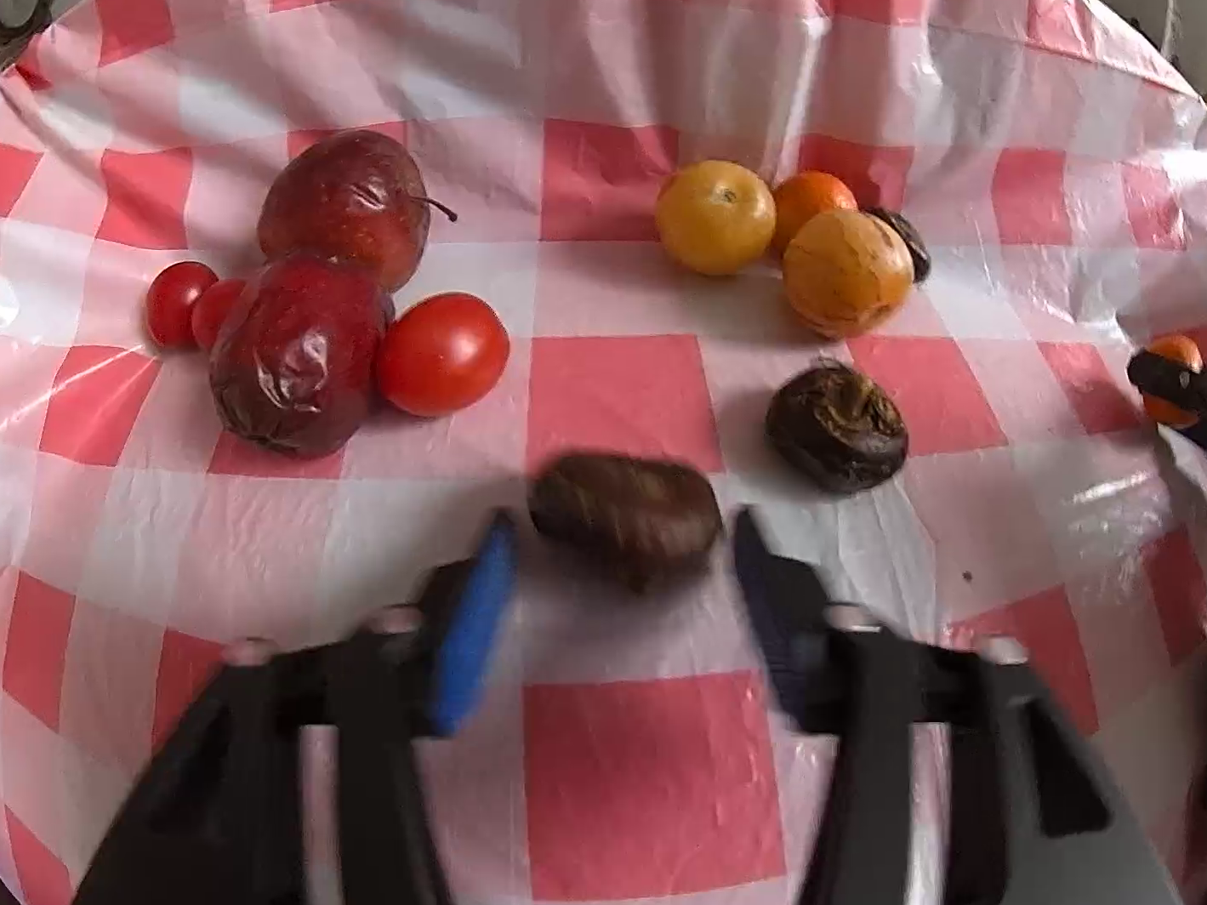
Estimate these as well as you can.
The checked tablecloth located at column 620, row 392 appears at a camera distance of 6.4 in.
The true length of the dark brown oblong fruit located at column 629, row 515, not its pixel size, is 1.6 in.
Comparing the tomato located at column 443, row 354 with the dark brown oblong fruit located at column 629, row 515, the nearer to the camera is the dark brown oblong fruit.
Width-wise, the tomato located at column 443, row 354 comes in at 1.6 in.
